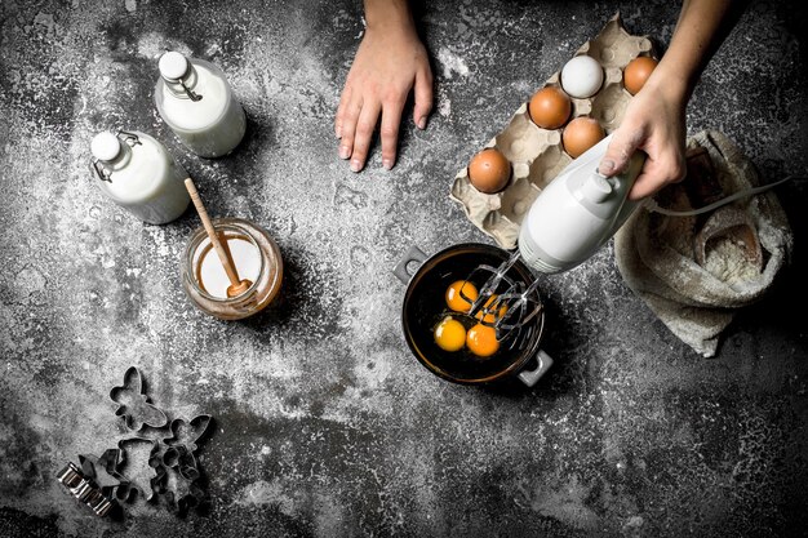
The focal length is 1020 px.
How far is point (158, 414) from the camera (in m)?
1.145
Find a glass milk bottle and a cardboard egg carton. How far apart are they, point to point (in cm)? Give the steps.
Glass milk bottle: at (199, 105), depth ≈ 109.2 cm
Cardboard egg carton: at (547, 145), depth ≈ 113.6 cm
Offset across the image ≈ 38.1 cm
Depth offset = 113.6 − 109.2 = 4.4 cm
Straight-line distance = √(offset across the image² + depth offset²) = √(38.1² + 4.4²) = 38.4 cm
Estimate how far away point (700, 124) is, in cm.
116.9
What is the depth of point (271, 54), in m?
1.181
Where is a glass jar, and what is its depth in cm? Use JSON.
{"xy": [245, 265], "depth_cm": 113.0}
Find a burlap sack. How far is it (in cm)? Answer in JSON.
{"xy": [707, 241], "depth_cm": 114.2}
